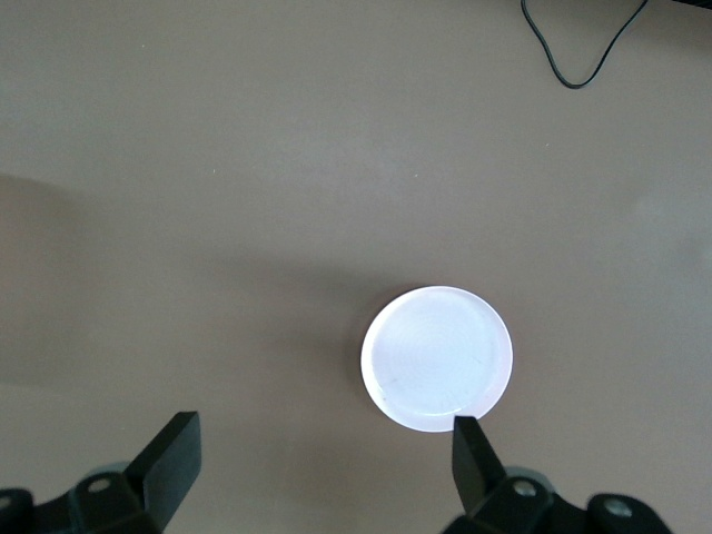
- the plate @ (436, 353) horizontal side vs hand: Right
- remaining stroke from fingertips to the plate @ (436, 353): 36.2 centimeters
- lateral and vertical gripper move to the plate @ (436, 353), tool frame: Right: 11.1 centimeters; down: 8.8 centimeters
